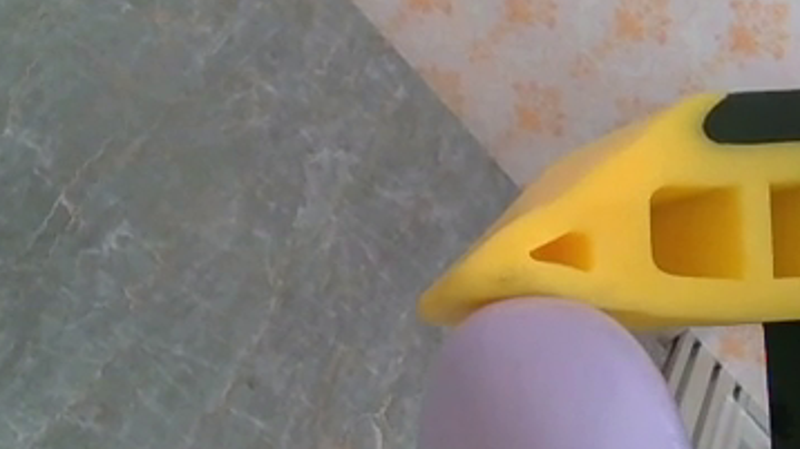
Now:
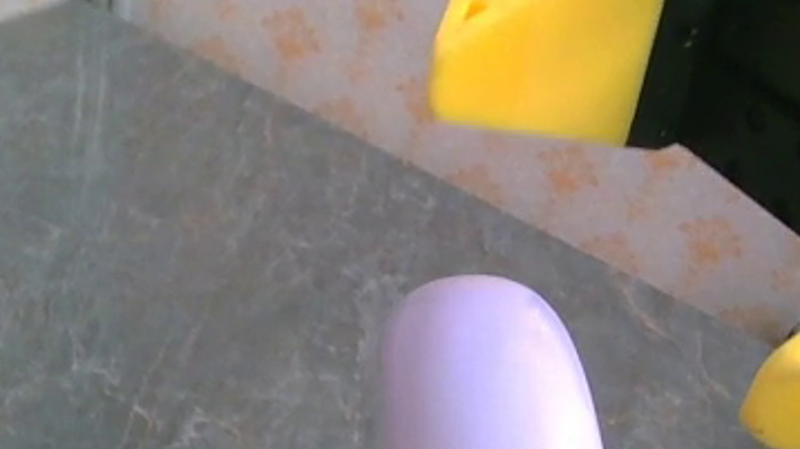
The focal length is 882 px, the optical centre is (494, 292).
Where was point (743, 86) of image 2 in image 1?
moved
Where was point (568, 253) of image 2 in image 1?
[512, 191]
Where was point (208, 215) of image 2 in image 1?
[182, 21]
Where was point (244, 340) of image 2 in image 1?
[188, 166]
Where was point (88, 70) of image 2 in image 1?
out of view
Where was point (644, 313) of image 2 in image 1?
hidden
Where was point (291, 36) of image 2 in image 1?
out of view
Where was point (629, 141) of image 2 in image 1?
moved
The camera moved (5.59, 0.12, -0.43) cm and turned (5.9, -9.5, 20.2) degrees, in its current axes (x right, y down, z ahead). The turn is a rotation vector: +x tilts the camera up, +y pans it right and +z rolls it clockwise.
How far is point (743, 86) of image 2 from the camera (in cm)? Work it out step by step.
Match in image 1: it moved, so can't triangulate
Depth: about 19.8 cm
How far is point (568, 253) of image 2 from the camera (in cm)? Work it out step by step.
Match in image 1: (512, 191)
Lens distortion: small
Without the rotation = (512, 191) rotated by (-5.9, 9.5, -20.2) degrees = (636, 254)
Disparity in x = 636 - 568 = 68 px
Pixels from centre = 636 - 494 = 142 px
Depth = (focal length * move right - pixels from centre * move ahead) / disparity = (882 * 5.59 - 142 * (-0.43)) / 68 = (4930.38 - (-61.06)) / 68 = 4991.44 / 68 = 73.4 cm
